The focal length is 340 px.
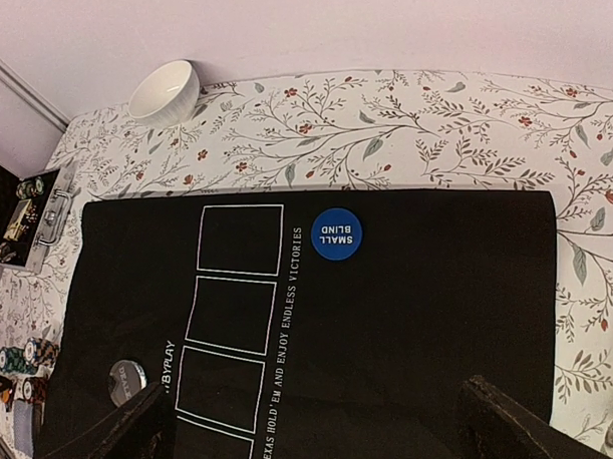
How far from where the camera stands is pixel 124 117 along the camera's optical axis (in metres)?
0.566

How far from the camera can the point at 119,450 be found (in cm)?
6.4

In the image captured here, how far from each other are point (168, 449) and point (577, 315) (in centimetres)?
31.1

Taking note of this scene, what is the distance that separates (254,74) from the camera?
46.8 cm

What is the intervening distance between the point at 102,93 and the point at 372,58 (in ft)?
1.753

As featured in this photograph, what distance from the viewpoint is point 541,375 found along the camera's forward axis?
8.51 inches

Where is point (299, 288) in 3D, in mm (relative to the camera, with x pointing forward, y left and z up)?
(315, 7, -55)

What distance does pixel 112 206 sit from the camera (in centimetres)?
42.9

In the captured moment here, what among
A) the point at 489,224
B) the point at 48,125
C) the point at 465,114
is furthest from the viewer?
the point at 48,125

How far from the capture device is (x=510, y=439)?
6.2 centimetres

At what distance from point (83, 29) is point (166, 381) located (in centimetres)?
53.9

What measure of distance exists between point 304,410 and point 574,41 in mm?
476

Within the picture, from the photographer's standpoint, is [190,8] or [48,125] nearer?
[190,8]

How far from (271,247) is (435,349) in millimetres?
182

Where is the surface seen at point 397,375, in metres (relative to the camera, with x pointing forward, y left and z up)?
(0.257, -0.075, -0.120)

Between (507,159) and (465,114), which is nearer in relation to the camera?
(507,159)

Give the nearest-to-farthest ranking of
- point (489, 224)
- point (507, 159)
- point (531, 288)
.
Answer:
1. point (531, 288)
2. point (489, 224)
3. point (507, 159)

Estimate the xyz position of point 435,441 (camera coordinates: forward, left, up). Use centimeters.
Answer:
(22.5, -10.4, -17.1)

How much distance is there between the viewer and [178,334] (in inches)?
13.28

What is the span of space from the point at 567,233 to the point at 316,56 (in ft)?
1.184

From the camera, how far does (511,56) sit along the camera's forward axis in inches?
12.42

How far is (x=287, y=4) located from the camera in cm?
33.9

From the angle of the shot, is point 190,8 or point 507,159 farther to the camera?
point 190,8
